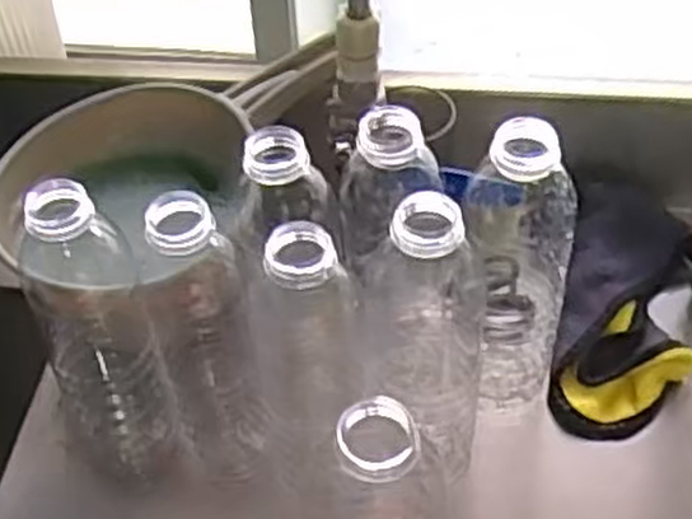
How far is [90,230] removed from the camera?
1.560 ft

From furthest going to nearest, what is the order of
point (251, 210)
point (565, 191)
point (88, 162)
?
1. point (88, 162)
2. point (251, 210)
3. point (565, 191)

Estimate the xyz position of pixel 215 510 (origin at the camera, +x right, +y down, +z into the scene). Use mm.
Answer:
(-80, 155, 593)

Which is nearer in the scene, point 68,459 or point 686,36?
point 68,459

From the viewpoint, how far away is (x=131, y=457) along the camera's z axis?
1.942 ft

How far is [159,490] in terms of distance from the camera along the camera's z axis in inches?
23.24

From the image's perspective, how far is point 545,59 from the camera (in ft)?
2.388

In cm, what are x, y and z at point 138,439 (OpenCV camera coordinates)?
(-12.9, 11.2, 59.7)

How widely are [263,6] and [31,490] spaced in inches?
15.32

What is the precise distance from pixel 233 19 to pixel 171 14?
0.054 m

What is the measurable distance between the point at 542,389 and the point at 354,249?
0.569 feet

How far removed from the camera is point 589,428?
2.011 ft

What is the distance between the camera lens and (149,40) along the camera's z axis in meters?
0.823

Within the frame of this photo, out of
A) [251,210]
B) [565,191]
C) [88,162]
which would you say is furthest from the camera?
[88,162]

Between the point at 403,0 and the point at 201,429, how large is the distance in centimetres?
38.4

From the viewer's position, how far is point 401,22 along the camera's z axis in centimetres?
77.4

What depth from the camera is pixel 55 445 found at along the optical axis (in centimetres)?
58.9

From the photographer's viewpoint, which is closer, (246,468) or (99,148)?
(246,468)

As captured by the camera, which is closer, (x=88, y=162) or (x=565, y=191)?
(x=565, y=191)

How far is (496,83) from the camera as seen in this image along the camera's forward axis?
0.667 meters

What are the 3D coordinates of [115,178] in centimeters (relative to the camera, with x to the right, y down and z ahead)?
(-16.1, -5.6, 66.7)

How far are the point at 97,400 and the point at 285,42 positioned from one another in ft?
1.061

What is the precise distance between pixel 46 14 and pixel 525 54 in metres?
0.380
